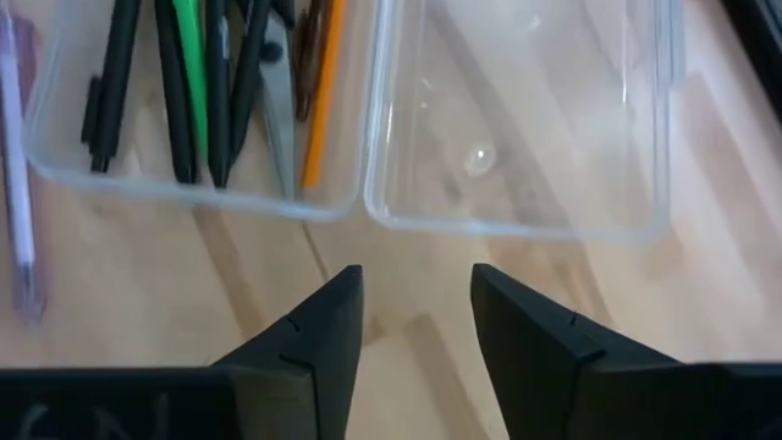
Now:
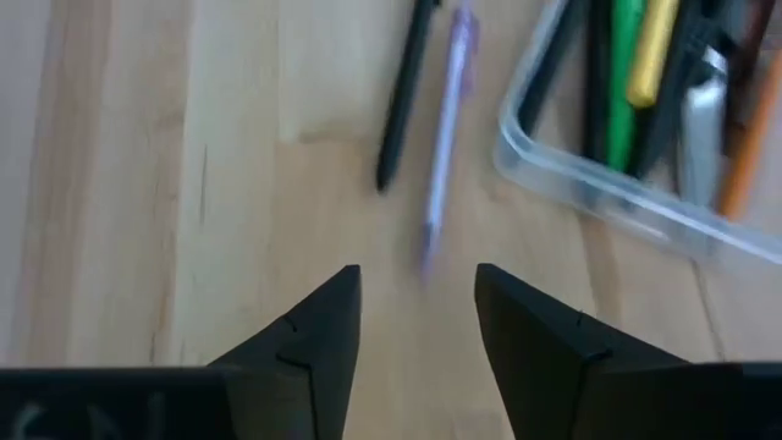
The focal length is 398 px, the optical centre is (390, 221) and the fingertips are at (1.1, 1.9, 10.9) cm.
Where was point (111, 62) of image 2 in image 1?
out of view
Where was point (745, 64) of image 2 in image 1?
[304, 33]
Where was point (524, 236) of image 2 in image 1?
[140, 245]
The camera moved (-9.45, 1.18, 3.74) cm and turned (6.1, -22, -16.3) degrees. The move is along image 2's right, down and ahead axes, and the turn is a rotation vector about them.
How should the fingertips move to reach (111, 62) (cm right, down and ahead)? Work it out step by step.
Match in image 1: out of view, so can't triangulate
Depth: about 18.9 cm
Right of the camera: about -13.4 cm
Down from the camera: about -7.6 cm
Offset = (right, down, depth) - fingertips = (-13.4, -7.6, 18.9) - (1.1, 1.9, 10.9) = (-14.5, -9.5, 8.0) cm
Is that point where the fingertips would close? no
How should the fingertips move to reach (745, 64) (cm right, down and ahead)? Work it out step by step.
Match in image 1: (304, 33)
Lens distortion: small
With the camera's turn undone = (304, 33) rotated by (-6.1, 22, 16.3) degrees = (506, 86)
Disparity in x = 506 - 745 = -239 px
Pixels from centre = 506 - 390 = 116 px
Depth = (focal length * move right - pixels from centre * move ahead) / disparity = (398 * (-9.45) - 116 * 3.74) / (-239) = (-3761.1 - 433.84) / (-239) = -4194.94 / (-239) = 17.6 cm
Right of the camera: about 15.9 cm
Down from the camera: about -7.0 cm
Offset = (right, down, depth) - fingertips = (15.9, -7.0, 17.6) - (1.1, 1.9, 10.9) = (14.8, -8.9, 6.7) cm
Is that point where the fingertips would close? no
